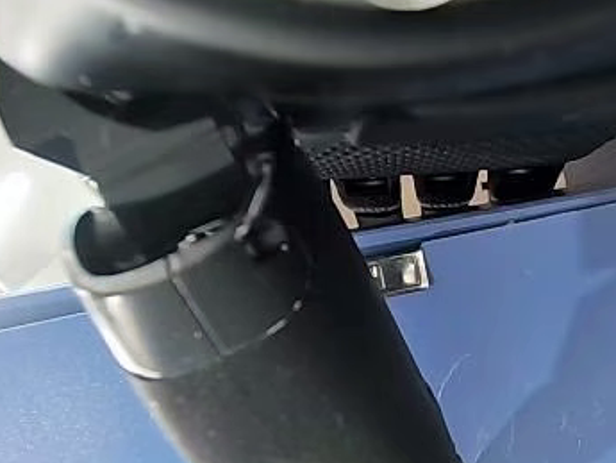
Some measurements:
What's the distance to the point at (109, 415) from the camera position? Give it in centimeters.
Roughly 14.5 cm from the viewpoint.
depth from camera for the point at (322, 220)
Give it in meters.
About 0.064 m.
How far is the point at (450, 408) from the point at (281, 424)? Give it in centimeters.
8.4 cm
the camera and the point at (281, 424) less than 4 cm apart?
no
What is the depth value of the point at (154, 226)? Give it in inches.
Estimated at 2.5 in.
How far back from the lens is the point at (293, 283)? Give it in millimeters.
61 mm from the camera.
